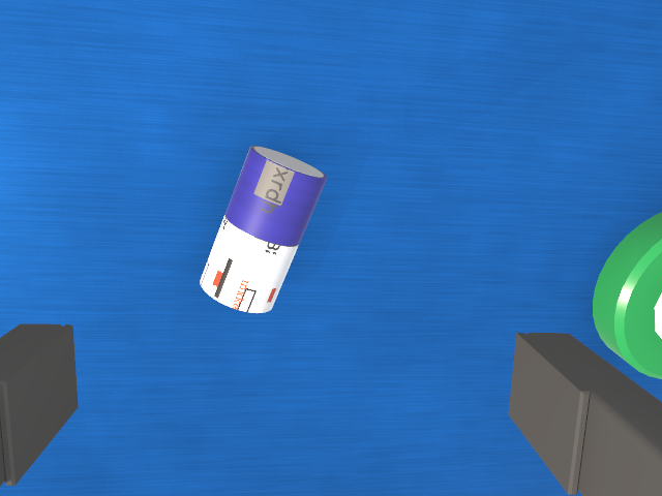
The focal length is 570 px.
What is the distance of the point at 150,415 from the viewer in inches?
10.72

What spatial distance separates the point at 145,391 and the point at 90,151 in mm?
116

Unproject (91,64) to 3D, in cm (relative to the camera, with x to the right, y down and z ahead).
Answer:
(-9.2, -7.1, 21.3)

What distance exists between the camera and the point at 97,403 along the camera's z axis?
264 millimetres

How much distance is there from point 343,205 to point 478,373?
120 millimetres

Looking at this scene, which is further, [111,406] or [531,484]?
[531,484]

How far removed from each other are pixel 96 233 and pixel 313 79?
0.11 meters

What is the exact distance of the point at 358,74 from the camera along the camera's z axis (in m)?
0.23

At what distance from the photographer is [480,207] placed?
0.874 ft

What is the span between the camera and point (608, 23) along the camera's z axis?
24.7cm

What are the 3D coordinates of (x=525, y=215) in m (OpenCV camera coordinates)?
(0.092, -0.015, 0.272)

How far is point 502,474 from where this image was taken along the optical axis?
1.079 ft

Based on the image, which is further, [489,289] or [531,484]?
[531,484]

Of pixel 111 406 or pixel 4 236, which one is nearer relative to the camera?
pixel 4 236

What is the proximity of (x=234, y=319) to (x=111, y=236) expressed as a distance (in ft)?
0.22

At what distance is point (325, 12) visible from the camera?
22.3cm

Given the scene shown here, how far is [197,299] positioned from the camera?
0.26m

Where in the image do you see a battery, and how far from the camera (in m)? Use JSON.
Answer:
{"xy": [261, 229], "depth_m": 0.215}
